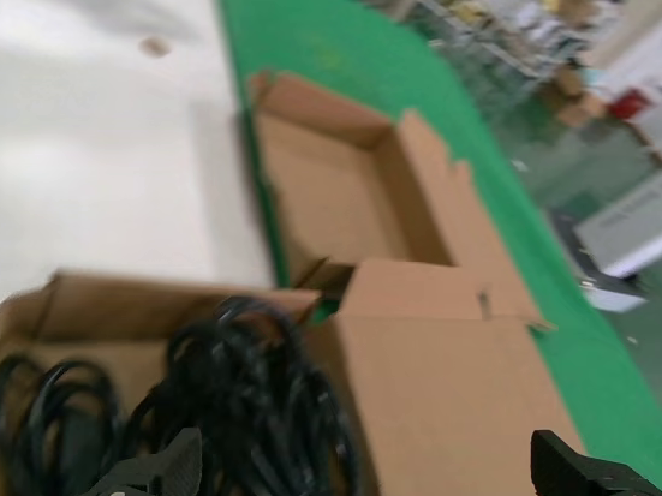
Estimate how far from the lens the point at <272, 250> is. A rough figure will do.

42 cm

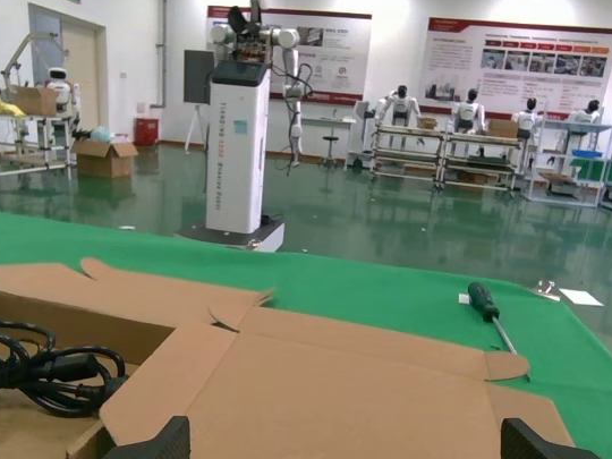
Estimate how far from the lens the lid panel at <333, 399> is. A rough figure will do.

34 cm

